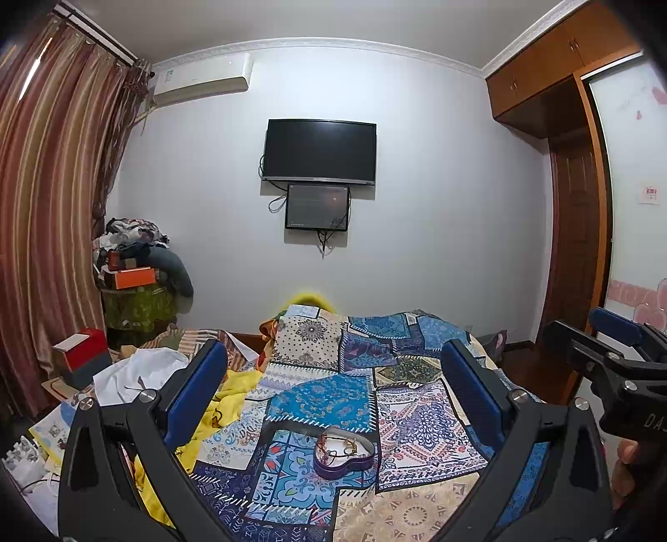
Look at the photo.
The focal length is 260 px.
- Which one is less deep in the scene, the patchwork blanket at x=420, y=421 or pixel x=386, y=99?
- The patchwork blanket at x=420, y=421.
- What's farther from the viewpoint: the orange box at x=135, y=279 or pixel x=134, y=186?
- Pixel x=134, y=186.
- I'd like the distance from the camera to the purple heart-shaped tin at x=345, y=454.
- ~0.33 m.
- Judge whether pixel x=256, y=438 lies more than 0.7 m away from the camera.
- No.
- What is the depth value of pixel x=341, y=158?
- ~1.55 m.
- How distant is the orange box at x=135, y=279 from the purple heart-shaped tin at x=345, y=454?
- ~1.48 m.
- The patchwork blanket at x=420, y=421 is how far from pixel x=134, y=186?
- ~2.33 m.
